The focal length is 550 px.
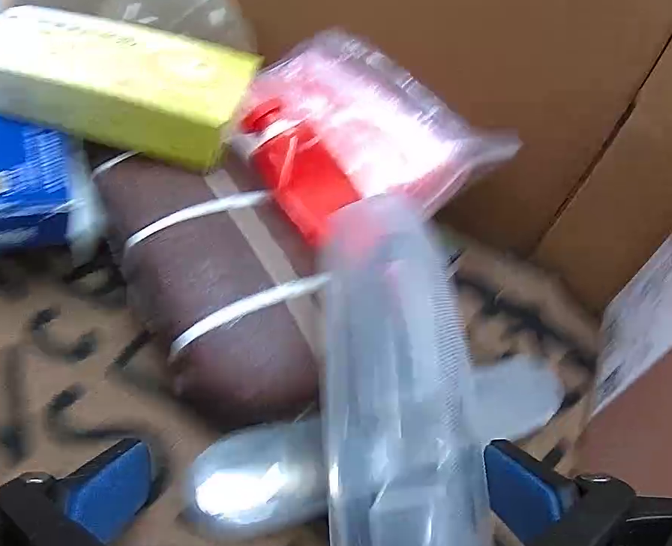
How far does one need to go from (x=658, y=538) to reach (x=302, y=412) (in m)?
0.12

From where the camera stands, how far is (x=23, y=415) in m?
0.15

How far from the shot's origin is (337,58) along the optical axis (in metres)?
0.24

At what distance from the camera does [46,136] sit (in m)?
0.19

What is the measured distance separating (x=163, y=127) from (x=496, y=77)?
15.2cm

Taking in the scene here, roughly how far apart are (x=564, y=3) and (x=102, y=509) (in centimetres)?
25.0

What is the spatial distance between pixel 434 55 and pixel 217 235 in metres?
0.14

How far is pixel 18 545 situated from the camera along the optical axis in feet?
0.22

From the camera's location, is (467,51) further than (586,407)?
Yes

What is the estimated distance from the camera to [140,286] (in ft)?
0.56

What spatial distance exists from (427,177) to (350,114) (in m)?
0.04

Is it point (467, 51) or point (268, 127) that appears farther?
point (467, 51)

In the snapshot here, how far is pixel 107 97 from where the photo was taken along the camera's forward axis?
184mm

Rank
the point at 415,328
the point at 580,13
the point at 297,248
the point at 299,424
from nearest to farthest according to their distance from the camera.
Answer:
the point at 415,328 → the point at 299,424 → the point at 297,248 → the point at 580,13

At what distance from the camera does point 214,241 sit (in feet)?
0.58

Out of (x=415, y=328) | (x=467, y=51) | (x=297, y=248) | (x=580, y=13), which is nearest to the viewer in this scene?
(x=415, y=328)

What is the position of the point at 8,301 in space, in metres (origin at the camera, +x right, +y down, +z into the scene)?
(-0.116, 0.008, 0.174)

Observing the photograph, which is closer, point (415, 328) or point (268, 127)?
point (415, 328)

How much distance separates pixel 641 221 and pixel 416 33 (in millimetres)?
141

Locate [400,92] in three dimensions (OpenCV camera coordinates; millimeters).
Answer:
(29, -80, 239)

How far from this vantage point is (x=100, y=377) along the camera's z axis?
0.549 feet

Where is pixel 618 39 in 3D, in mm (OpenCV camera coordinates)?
(125, -105, 210)

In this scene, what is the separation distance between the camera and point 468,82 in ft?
0.82
